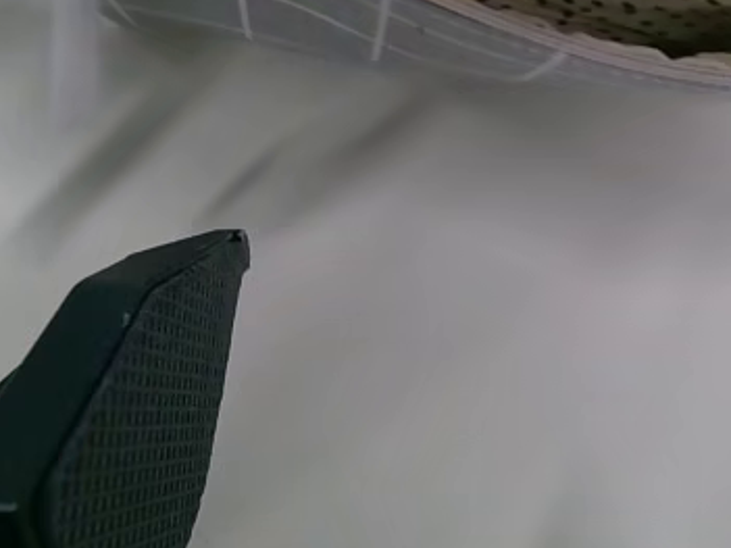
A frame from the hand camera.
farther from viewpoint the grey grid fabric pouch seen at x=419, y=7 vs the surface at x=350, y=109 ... The surface at x=350, y=109.
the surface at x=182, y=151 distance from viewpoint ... 243 mm.
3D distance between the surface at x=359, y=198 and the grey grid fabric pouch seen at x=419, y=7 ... 76 mm.
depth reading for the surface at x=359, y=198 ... 241 mm.
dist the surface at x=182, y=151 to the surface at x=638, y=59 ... 132 mm.
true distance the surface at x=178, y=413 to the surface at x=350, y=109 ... 187 mm.
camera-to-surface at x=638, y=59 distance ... 182 mm.
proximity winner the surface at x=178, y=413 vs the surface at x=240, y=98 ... The surface at x=178, y=413.
